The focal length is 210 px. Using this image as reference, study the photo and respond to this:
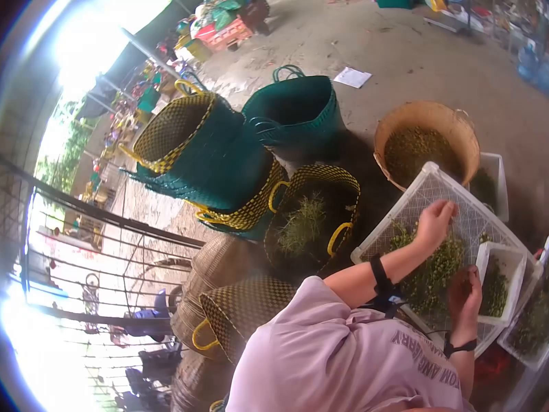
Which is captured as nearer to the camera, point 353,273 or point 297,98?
point 353,273

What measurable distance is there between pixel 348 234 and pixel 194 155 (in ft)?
2.75

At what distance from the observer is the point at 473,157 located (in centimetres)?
72.9

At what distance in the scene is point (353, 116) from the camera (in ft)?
5.58

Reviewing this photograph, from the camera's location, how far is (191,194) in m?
0.96

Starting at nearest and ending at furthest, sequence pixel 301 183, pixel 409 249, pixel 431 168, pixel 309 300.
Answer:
pixel 309 300 < pixel 409 249 < pixel 431 168 < pixel 301 183

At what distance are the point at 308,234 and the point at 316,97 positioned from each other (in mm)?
855

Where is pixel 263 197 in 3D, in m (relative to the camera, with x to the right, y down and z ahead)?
(-0.060, -0.047, 1.148)

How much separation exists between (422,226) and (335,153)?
4.874 feet

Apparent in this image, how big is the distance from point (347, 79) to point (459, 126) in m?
1.47

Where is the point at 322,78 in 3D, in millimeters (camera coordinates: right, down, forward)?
(293, -880, 1235)

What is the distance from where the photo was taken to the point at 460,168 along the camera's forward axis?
93.2cm

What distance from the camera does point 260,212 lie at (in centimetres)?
123.8

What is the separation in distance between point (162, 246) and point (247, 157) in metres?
2.85

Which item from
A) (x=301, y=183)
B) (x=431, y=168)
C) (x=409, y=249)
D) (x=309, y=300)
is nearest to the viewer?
(x=309, y=300)

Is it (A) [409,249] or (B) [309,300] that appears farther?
(A) [409,249]

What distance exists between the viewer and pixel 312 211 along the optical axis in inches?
46.14

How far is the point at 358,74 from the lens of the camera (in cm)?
184.4

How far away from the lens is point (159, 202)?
11.870ft

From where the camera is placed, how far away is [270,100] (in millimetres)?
1464

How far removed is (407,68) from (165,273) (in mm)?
4220

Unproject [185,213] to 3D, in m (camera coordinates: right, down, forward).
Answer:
(-1.273, 0.095, 2.804)
